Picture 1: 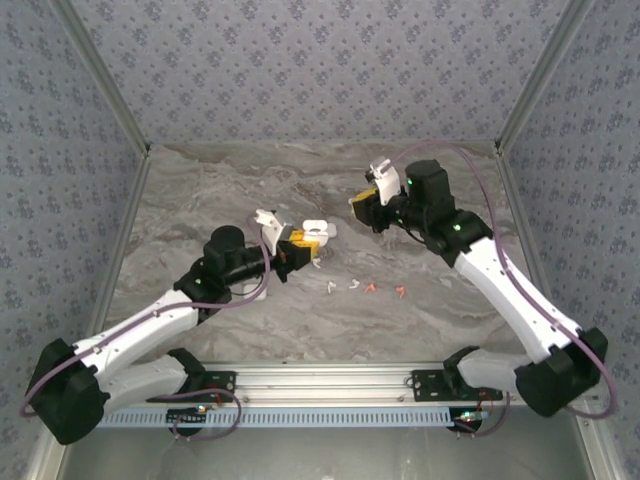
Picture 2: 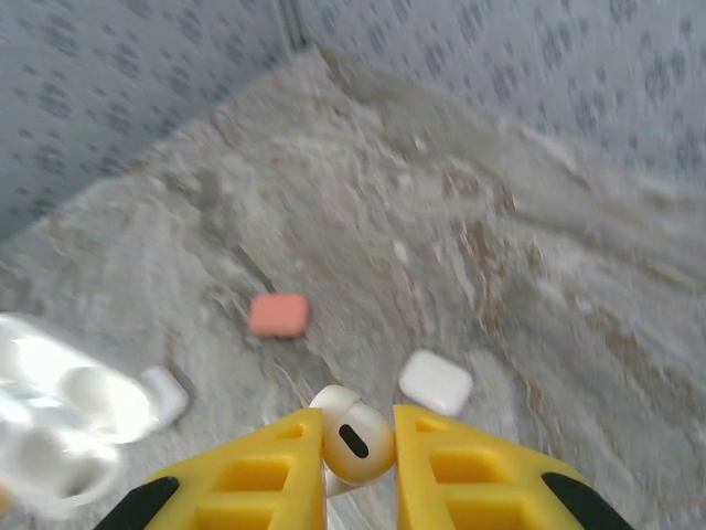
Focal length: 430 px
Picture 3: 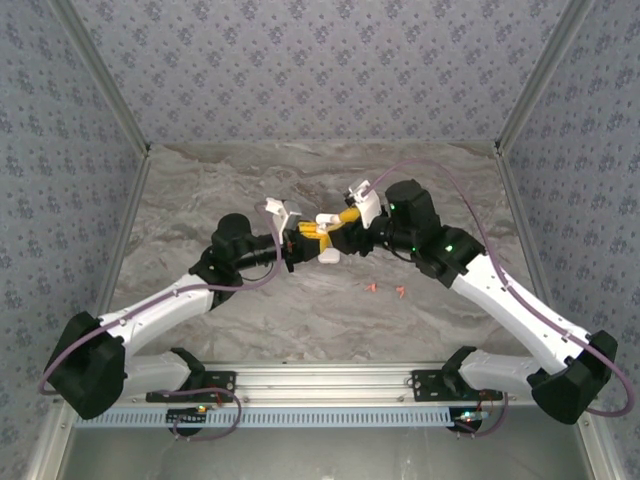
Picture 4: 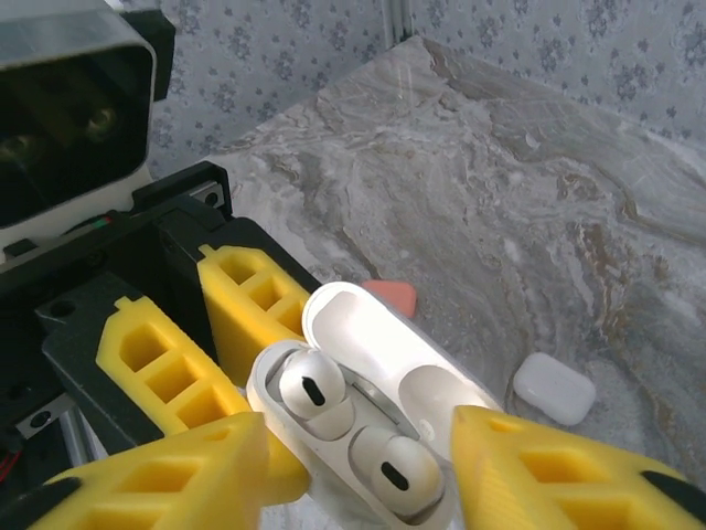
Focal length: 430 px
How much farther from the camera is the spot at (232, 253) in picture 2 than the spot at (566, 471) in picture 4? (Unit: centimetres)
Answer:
43.9 cm
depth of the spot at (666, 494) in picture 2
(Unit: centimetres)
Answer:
~31.0 cm
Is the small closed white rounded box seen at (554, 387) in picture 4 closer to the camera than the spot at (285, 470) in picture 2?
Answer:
nope
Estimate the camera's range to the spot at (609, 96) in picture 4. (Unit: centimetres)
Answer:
~56.5 cm
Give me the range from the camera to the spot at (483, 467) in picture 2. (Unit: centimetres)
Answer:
~7.2 cm
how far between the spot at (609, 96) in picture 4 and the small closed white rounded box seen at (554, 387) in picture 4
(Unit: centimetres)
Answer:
~42.7 cm
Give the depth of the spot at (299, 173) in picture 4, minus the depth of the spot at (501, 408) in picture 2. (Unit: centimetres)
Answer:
23.2 cm
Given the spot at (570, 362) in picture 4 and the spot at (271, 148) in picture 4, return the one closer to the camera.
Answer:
the spot at (570, 362) in picture 4
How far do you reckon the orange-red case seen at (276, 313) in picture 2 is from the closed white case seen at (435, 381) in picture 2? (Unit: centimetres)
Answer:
~16.7 cm
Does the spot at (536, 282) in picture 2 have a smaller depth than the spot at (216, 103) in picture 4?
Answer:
yep
